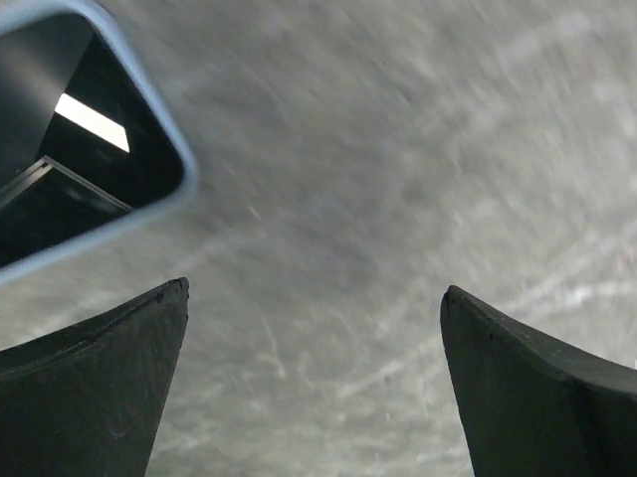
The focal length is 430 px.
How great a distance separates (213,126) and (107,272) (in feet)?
0.268

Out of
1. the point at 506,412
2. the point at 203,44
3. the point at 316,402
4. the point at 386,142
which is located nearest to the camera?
the point at 506,412

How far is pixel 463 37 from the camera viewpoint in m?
0.171

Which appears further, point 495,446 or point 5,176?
point 5,176

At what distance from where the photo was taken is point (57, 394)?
80 mm

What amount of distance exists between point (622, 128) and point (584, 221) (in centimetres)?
5.3

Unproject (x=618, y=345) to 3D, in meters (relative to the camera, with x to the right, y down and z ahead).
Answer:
(0.221, 0.079, 0.306)

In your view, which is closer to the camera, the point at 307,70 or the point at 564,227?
the point at 307,70

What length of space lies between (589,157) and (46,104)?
9.54 inches

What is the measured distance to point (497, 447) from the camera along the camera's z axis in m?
0.097

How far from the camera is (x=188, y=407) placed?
24.5 cm

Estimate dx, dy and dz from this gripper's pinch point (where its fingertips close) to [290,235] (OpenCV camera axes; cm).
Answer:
(-1.2, -2.0, 5.2)

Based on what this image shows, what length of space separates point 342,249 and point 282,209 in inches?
1.51

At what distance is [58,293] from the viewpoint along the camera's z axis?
0.629 feet

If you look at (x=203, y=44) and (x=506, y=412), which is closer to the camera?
(x=506, y=412)

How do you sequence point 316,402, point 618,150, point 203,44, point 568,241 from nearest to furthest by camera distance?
point 203,44
point 618,150
point 568,241
point 316,402

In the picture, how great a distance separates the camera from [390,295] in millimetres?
234

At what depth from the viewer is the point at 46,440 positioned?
77 mm

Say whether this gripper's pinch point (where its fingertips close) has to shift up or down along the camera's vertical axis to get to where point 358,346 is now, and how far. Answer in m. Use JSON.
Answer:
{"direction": "down", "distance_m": 0.044}

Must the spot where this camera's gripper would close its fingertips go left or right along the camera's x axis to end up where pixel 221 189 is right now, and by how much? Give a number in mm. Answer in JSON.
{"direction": "left", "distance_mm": 39}

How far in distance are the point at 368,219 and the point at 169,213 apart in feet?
0.295

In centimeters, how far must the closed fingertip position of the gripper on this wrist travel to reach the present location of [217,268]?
7.0

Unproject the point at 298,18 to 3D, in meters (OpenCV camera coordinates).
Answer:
(-0.007, -0.080, 0.156)

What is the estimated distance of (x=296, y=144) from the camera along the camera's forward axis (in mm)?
179

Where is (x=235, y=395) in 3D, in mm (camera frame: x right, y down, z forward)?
(-48, 90, 248)

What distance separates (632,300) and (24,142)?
13.87 inches

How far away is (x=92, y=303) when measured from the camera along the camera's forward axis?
19.8 centimetres
